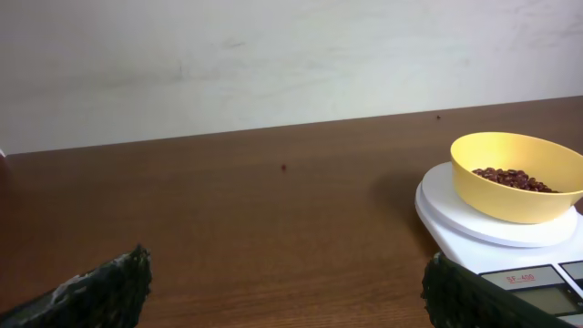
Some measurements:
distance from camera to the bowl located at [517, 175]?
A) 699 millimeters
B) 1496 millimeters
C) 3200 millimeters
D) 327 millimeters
D
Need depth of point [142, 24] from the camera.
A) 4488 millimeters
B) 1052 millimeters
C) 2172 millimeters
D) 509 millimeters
D
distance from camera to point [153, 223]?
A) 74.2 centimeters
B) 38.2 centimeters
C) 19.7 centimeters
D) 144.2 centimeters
B
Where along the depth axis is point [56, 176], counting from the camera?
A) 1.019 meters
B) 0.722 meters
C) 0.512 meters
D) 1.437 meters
C
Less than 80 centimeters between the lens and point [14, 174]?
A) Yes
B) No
A
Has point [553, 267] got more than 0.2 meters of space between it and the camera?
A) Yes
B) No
A
